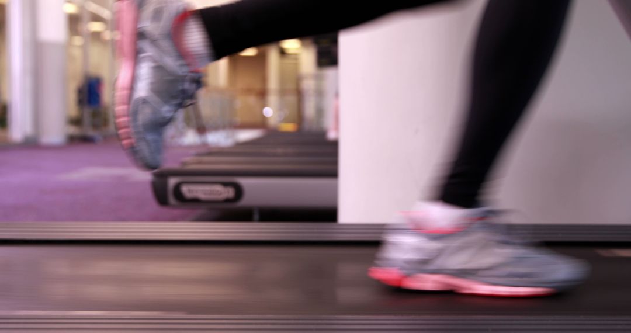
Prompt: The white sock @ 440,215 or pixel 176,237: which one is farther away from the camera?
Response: pixel 176,237

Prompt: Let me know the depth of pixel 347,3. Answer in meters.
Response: 1.168

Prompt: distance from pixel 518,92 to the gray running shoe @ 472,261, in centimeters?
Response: 22.1

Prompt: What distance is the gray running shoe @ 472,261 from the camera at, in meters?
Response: 1.229

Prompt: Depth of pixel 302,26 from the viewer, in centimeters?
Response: 118.8

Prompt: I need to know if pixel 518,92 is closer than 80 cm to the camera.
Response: nope

